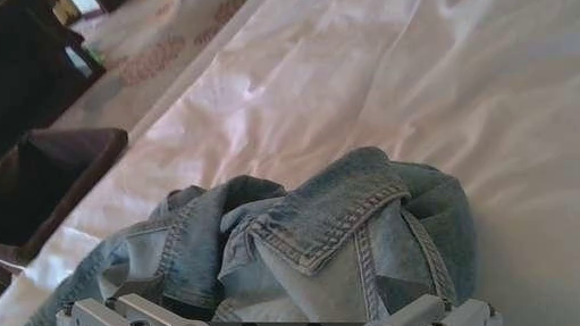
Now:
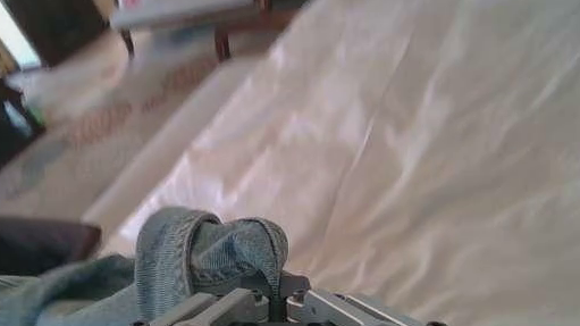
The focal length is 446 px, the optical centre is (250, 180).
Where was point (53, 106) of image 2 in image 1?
[112, 47]
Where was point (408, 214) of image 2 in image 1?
[457, 86]
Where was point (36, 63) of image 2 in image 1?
[96, 9]
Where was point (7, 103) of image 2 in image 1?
[68, 48]
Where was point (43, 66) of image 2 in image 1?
[103, 11]
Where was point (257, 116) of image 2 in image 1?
[293, 10]
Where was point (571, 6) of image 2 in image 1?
out of view
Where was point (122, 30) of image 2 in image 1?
out of view
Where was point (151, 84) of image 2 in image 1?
[204, 17]
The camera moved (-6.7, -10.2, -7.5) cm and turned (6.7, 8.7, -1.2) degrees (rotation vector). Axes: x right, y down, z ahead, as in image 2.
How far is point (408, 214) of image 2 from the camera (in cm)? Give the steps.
Match in image 1: (457, 86)
Lens distortion: small
Corrected for the turn = (457, 86) rotated by (-6.7, -8.7, 1.2) degrees = (378, 146)
Shift in y = 146 - 214 = -68 px
Pixels from centre = 146 - 180 = -34 px
Depth = (focal length * move down - pixels from centre * move ahead) / shift = (446 * (-10.2) - (-34) * (-7.5)) / (-68) = (-4549.2 - 255) / (-68) = -4804.2 / (-68) = 70.6 cm
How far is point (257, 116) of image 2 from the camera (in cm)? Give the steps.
Match in image 1: (293, 10)
Lens distortion: small
Corrected for the turn = (293, 10) rotated by (-6.7, -8.7, 1.2) degrees = (228, 68)
Shift in y = 68 - 116 = -48 px
Pixels from centre = 68 - 180 = -112 px
Depth = (focal length * move down - pixels from centre * move ahead) / shift = (446 * (-10.2) - (-112) * (-7.5)) / (-48) = (-4549.2 - 840) / (-48) = -5389.2 / (-48) = 112.3 cm
